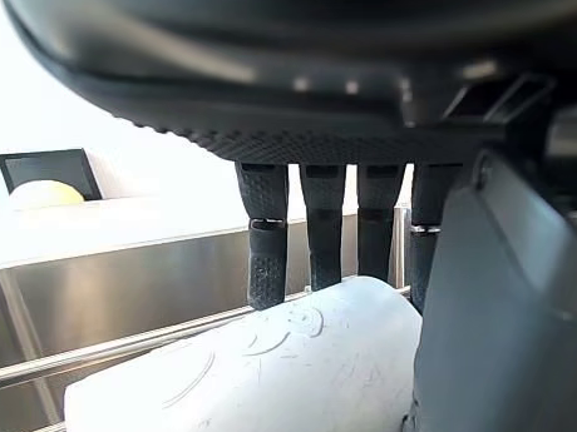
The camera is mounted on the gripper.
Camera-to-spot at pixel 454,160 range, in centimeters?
7.4 centimetres.
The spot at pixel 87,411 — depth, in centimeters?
7.7 centimetres.
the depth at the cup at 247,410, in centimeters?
7.5 centimetres.
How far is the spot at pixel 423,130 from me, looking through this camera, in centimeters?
6.5 centimetres.
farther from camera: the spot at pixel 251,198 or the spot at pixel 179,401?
The spot at pixel 251,198.
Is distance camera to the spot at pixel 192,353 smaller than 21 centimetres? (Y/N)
Y.
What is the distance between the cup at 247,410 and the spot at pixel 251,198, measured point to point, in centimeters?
7.1 centimetres.
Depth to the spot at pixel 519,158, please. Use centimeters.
4.6 centimetres.
